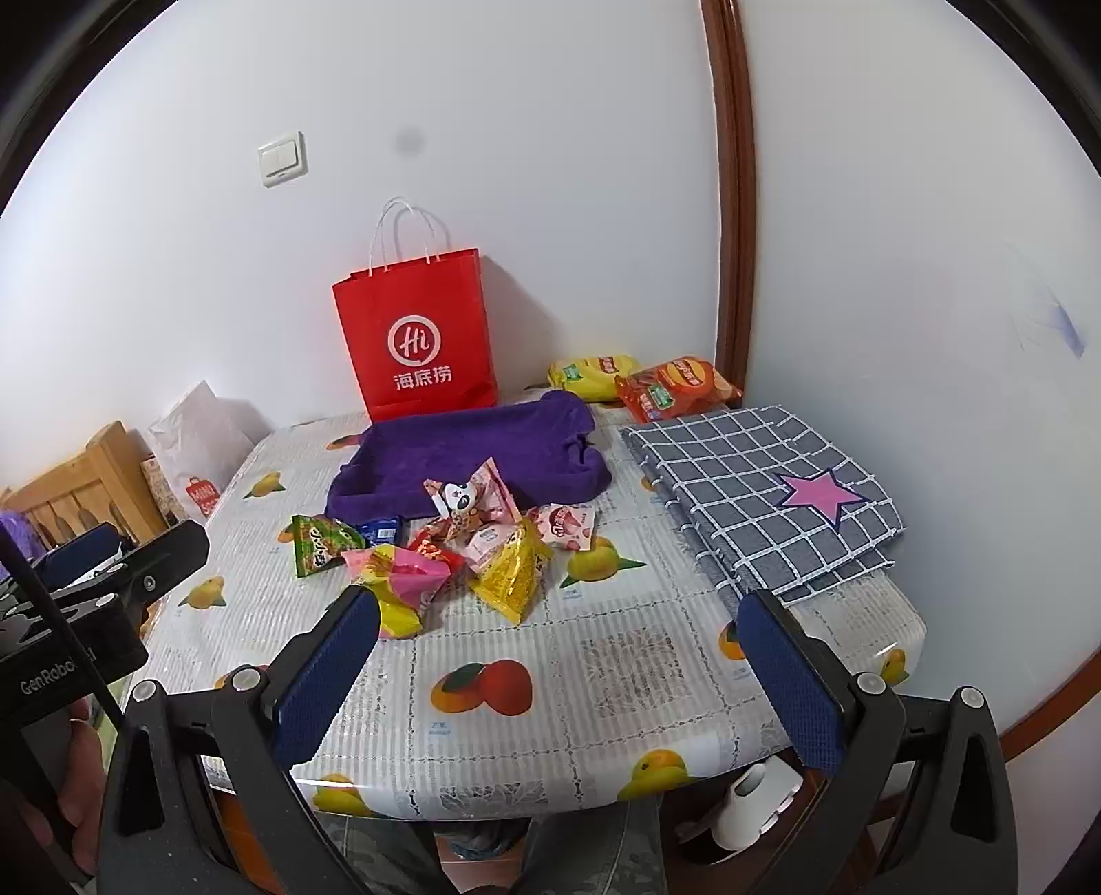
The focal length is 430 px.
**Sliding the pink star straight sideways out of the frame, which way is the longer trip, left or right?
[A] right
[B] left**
[B]

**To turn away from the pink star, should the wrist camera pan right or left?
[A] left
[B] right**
[A]

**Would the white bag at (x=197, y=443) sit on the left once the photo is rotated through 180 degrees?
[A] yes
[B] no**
[B]

